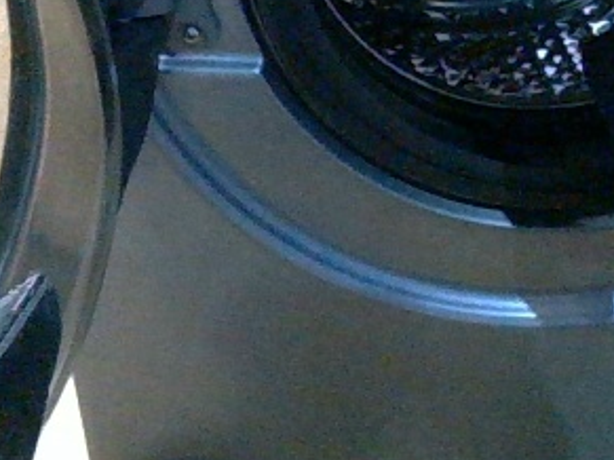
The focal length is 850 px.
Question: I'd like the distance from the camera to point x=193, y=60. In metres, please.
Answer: 0.455

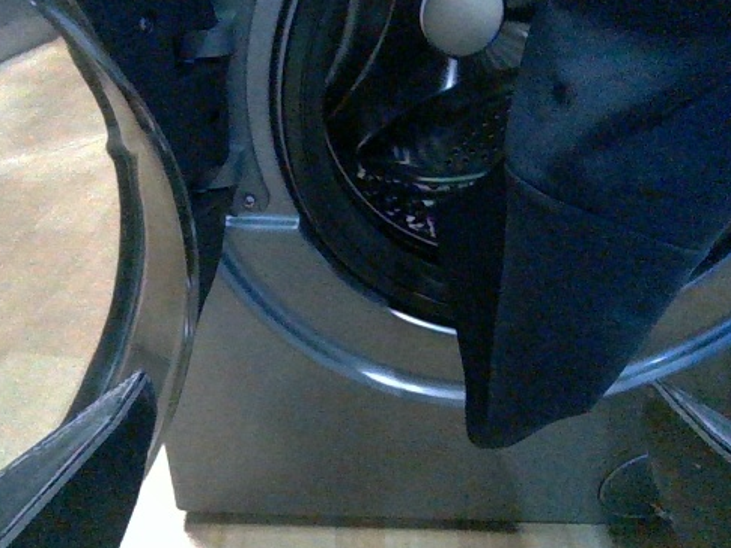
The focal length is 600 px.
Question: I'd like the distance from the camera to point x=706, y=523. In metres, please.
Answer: 0.086

